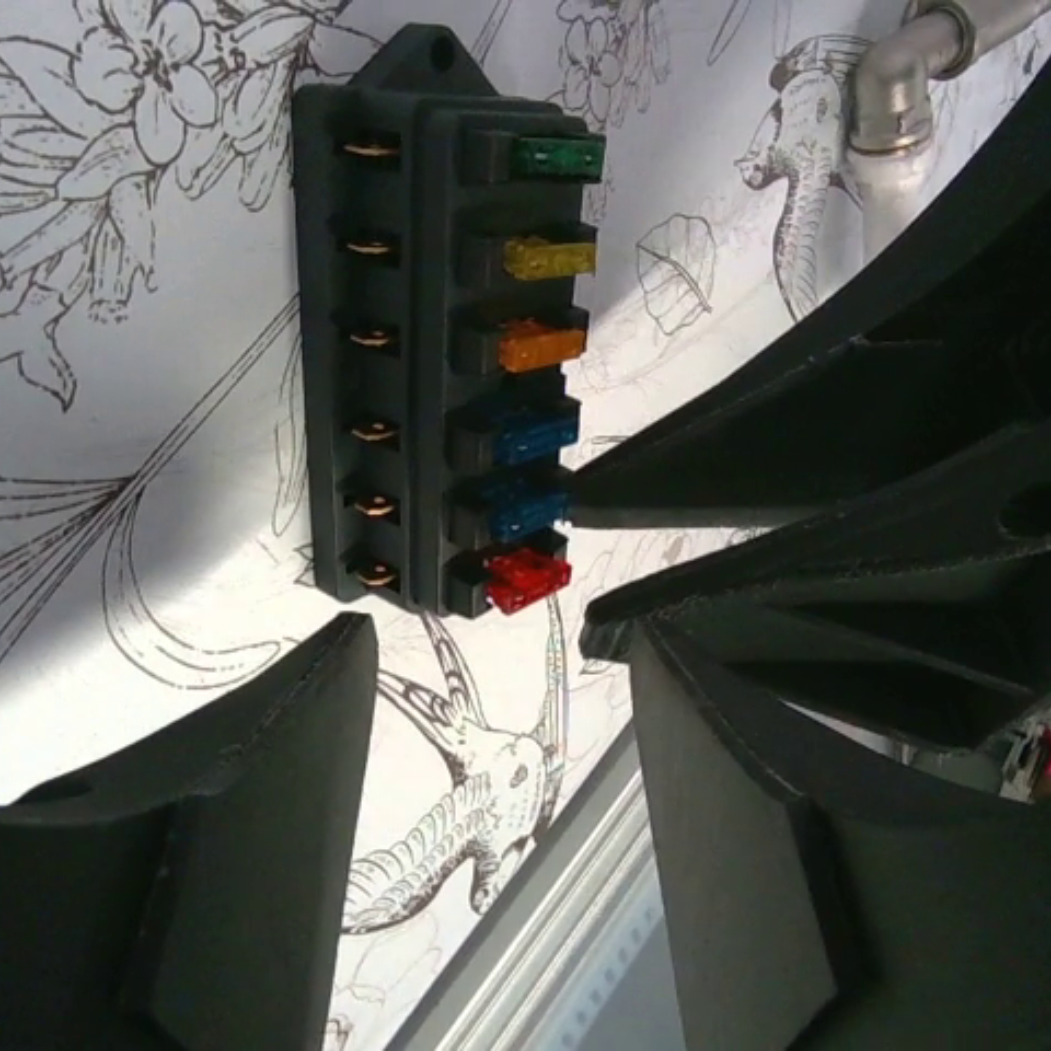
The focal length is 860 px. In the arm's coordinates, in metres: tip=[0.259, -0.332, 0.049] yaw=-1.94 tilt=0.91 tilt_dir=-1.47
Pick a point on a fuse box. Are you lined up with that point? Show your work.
Fuse box: pixel (445, 241)
Where the gripper would land if it went straight down: (362, 571)
Gap right in the image ≈ 0.011 m
Gap up in the image ≈ 0.062 m
Image right, in the arm's axes = (cos(yaw), sin(yaw)) = (cos(-1.94), sin(-1.94)) = (-0.361, -0.933)
Image up, in the arm's axes = (-sin(yaw), cos(yaw)) = (0.933, -0.361)
Move = gap right · image right + gap up · image up = 0.011 · (-0.361, -0.933) + 0.062 · (0.933, -0.361) = (0.054, -0.033) m
Goal = tip + move = (0.259, -0.332) + (0.054, -0.033) = (0.313, -0.365) m
Distance to move = √(0.054² + (-0.033)²) = 0.063 m
Lined up (within 0.02 m)? 0.063 ≥ 0.02, so no
